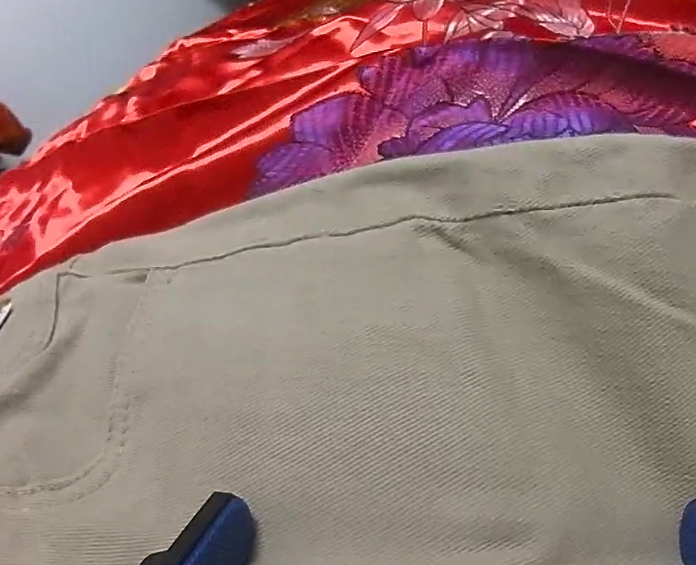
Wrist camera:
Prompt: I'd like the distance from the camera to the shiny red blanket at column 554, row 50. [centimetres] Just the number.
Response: 17.2

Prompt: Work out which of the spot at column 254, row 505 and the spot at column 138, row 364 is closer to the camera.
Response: spot at column 254, row 505

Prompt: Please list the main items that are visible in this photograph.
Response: Beige pants, shiny floral fabric, blue-and-black gripper tips

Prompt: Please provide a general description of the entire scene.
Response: A pair of beige pants with visible stitching lies across most of the view. Behind it is a shiny red fabric decorated with a large purple flower, and a plain grey surface appears in the upper left corner. The blue and black tips of a gripper are visible along the lower part of the image.

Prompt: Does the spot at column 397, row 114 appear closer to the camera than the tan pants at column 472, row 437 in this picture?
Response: no

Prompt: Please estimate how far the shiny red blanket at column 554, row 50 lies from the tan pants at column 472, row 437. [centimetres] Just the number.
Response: 15.6

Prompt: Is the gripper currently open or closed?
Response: The gripper is open, with its two fingertips held well apart.

